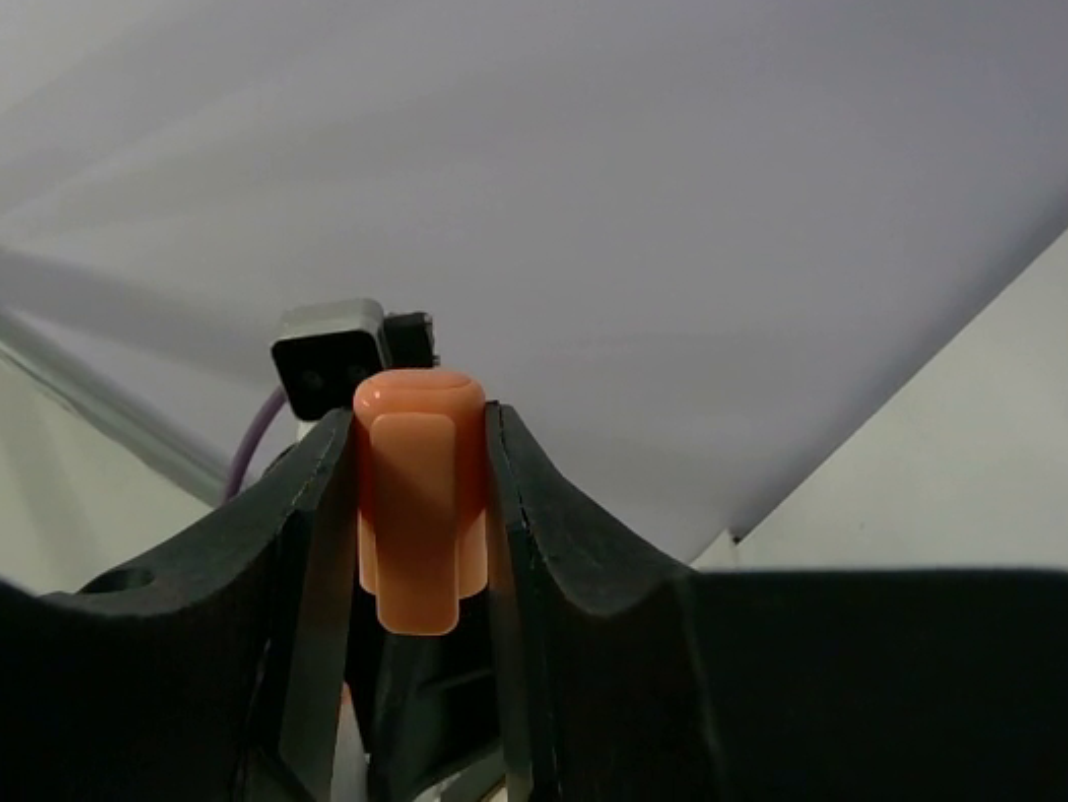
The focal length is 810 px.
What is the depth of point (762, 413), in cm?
75.4
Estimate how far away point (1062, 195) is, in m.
0.629
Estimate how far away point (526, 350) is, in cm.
78.6
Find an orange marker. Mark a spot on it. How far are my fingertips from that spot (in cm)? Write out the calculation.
Where the fingertips would meet: pixel (424, 424), depth: about 14.9 cm
Orange marker: pixel (419, 417), depth: about 12.8 cm
Ahead = object depth - fingertip depth = 12.8 - 14.9 = -2.1 cm
Right of the fingertips: about 0.0 cm
Down from the fingertips: about -0.4 cm
Total distance = sqrt(ahead^2 + right^2 + down^2) = sqrt((-2.1)^2 + 0.0^2 + (-0.4)^2) = 2.1 cm
